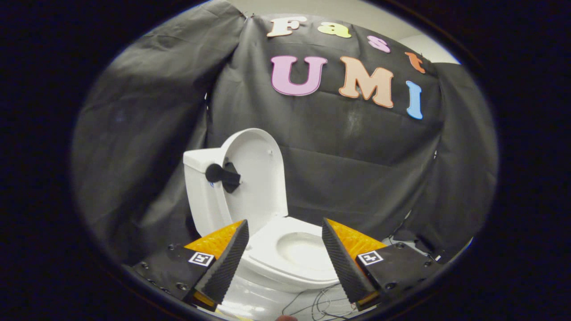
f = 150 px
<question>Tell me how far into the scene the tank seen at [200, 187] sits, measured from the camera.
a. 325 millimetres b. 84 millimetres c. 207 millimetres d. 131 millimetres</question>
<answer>a</answer>
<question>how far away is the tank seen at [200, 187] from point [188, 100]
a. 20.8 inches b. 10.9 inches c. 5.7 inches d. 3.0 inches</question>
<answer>a</answer>
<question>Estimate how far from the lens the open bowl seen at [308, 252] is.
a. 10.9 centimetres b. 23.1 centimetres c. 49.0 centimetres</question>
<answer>c</answer>
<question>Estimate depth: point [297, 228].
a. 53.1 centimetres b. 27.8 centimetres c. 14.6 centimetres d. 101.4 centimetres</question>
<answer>a</answer>
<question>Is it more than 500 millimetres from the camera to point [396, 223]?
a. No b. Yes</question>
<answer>b</answer>
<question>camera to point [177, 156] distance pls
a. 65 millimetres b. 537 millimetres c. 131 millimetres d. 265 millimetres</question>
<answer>b</answer>
